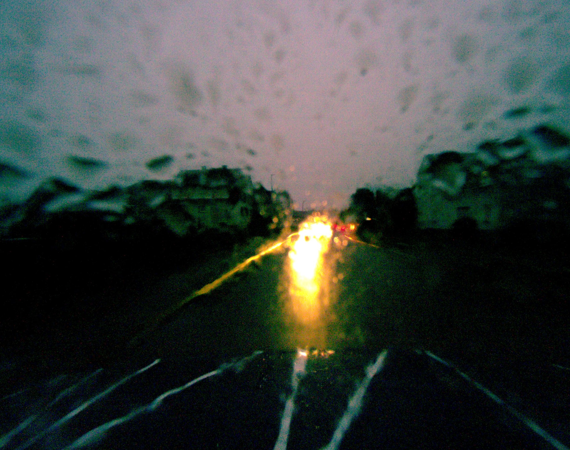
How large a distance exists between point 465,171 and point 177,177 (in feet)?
120

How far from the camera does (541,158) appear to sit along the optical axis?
15978 mm

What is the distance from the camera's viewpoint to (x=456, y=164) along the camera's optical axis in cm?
2433

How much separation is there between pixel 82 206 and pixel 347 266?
46194 mm

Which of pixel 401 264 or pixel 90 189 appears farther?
pixel 90 189

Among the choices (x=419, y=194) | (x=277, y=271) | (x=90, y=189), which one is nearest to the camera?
(x=277, y=271)

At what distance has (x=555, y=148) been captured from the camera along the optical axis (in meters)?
15.5

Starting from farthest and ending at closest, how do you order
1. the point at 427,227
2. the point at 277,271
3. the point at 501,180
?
the point at 427,227, the point at 501,180, the point at 277,271

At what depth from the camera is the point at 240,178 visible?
3634 cm

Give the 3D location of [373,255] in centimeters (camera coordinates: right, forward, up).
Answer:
(496, 1322, -170)

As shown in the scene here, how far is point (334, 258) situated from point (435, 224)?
19.1 metres

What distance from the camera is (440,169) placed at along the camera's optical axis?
81.0 ft

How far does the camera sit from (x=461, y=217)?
2118 centimetres

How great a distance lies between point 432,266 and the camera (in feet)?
30.4

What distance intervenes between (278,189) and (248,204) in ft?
24.3

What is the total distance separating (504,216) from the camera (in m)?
16.3

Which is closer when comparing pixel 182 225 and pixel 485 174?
pixel 485 174

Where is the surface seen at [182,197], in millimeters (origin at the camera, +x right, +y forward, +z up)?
(-13818, 34690, 3783)

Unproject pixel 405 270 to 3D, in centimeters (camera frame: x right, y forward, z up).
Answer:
(449, 867, -168)

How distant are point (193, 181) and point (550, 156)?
3708 centimetres

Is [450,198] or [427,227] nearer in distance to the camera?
[450,198]

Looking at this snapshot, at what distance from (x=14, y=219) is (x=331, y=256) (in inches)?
1761

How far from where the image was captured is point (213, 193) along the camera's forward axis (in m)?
33.9
